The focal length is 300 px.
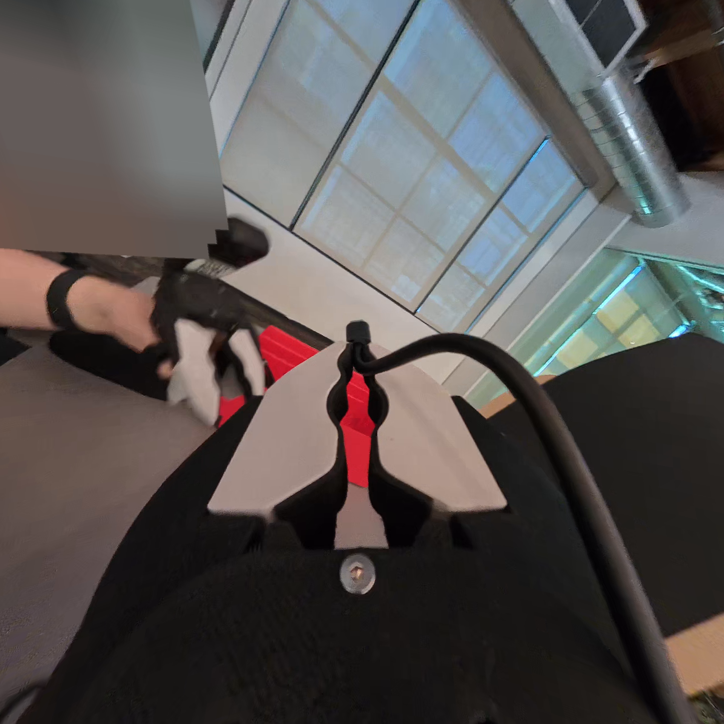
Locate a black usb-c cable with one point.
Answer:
(470, 348)

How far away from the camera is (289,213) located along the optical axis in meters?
2.70

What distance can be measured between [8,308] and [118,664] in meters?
0.42

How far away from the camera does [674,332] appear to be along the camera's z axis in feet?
14.17

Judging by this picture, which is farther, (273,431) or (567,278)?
(567,278)

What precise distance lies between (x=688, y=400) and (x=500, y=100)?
3.27m

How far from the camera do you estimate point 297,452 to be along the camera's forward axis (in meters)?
0.08

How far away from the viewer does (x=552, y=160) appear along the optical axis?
2915 mm

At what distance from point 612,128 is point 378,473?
3244mm

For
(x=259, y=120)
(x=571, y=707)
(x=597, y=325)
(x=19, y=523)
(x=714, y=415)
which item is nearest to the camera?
(x=571, y=707)

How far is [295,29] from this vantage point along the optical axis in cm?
215.7

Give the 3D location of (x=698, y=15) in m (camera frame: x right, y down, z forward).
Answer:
(2.056, -2.121, 1.858)

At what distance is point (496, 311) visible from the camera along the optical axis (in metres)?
3.51

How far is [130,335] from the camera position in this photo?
0.974ft

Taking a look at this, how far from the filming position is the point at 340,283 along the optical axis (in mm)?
3019

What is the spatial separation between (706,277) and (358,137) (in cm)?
351.8

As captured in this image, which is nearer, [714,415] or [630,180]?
[714,415]

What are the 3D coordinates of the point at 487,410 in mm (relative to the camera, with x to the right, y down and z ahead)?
(211, 81, 510)
